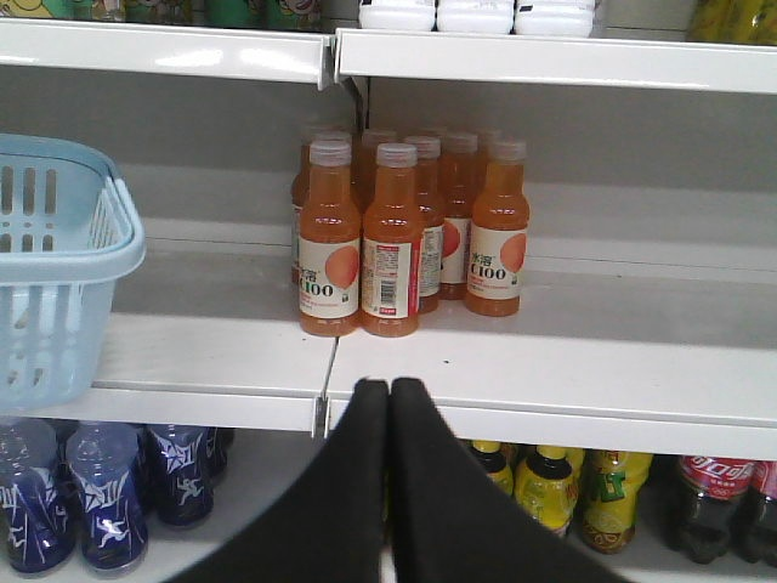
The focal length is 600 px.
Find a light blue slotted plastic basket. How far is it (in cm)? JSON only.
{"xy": [71, 230], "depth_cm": 61.5}
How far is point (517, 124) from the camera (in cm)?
77.9
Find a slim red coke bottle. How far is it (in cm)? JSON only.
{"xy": [710, 485], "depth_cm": 70.4}
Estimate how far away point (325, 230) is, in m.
0.591
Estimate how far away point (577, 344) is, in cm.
64.1
